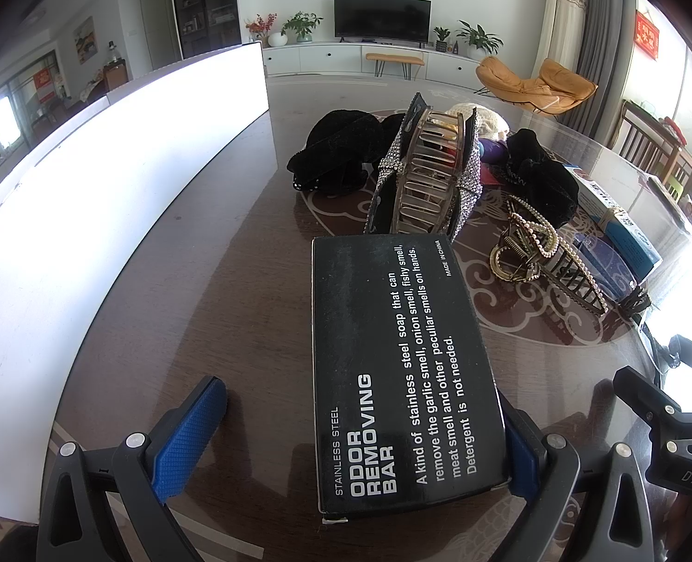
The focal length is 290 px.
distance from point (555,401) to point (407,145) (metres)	0.150
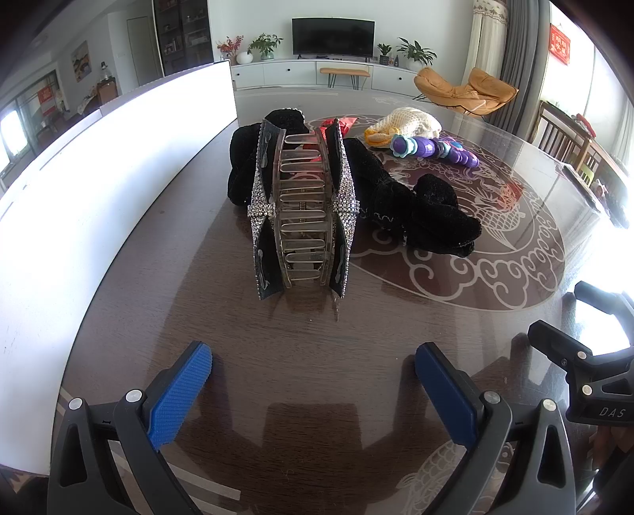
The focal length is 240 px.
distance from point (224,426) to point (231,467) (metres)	0.021
